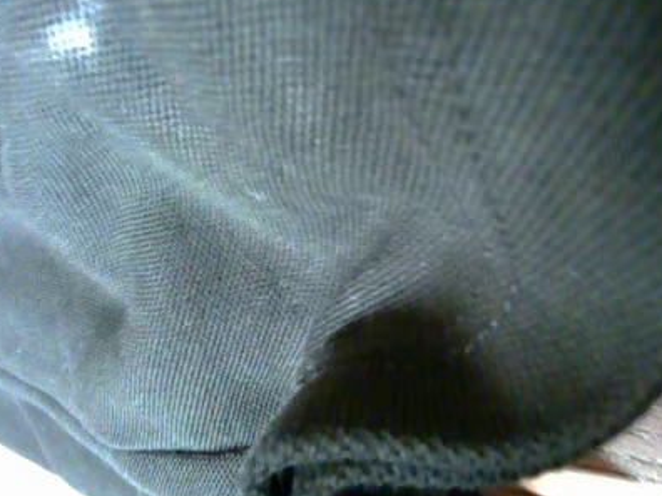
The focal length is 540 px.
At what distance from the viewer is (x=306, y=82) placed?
6.9 cm

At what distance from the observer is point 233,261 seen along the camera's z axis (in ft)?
0.319

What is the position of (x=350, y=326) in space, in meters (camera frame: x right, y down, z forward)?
(0.003, 0.012, 0.082)

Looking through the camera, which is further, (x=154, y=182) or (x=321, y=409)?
(x=154, y=182)

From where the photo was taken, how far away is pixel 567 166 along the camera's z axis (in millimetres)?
56

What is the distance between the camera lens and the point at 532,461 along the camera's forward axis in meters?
0.064

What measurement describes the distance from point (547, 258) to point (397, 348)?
0.083 ft

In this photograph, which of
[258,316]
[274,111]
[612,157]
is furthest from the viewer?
[258,316]

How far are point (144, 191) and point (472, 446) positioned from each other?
73mm

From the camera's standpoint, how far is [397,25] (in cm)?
6.0

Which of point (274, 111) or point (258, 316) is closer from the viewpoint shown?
point (274, 111)

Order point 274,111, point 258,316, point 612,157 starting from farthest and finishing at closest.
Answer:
point 258,316, point 274,111, point 612,157

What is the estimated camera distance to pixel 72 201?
11.5 cm

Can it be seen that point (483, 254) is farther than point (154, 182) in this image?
No

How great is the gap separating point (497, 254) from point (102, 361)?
100 millimetres

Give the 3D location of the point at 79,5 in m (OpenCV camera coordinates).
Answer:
(-0.040, -0.039, 0.092)

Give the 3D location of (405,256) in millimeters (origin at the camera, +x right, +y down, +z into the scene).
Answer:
(10, 1, 74)

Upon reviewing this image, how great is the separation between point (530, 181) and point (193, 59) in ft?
0.166

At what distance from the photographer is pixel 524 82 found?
5.5 centimetres

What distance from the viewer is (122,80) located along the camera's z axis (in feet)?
0.301

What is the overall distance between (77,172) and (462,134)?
83 millimetres

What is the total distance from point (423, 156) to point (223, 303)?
0.170 ft

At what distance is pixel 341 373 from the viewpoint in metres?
0.077
